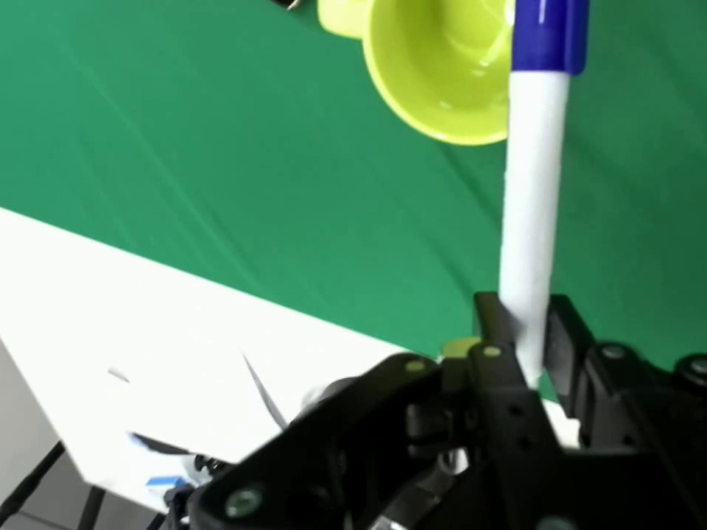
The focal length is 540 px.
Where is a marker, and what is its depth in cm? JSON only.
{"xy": [534, 93], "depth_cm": 13.5}
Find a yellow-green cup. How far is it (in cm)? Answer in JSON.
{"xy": [436, 41], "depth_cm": 29.8}
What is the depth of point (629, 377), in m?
0.116
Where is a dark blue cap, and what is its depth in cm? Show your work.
Position in the image: (551, 23)
Endpoints: (513, 33), (586, 37)
Size in the image = √((586 - 513)² + (37 - 33)²) = 73 px
Physical size ≈ 1.8 cm
Depth = focal length · physical size / size in the image = 540 · 1.8 / 73 = 13.3 cm
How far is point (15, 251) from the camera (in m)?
0.627
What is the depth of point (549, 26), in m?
0.130
